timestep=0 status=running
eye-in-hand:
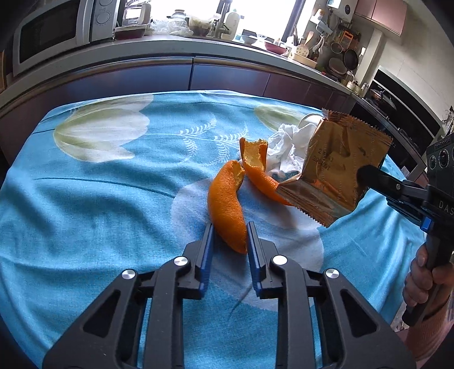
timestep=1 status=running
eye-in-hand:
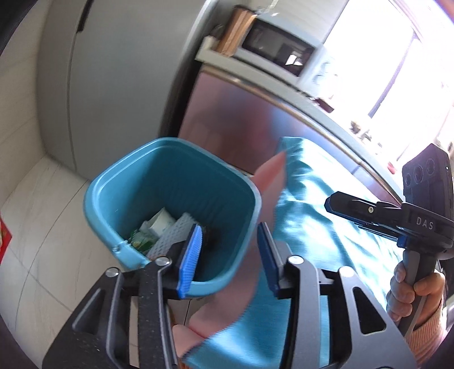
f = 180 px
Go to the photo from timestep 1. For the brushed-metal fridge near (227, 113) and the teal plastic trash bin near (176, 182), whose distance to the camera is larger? the brushed-metal fridge
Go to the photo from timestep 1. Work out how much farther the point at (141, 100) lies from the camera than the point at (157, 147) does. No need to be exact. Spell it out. two hundred one millimetres
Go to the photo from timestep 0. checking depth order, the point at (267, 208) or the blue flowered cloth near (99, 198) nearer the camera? the blue flowered cloth near (99, 198)
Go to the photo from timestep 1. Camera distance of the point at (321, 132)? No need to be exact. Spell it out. five hundred thirty-two millimetres
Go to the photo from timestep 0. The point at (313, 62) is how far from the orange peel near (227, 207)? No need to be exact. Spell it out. one thousand four hundred eighty-four millimetres
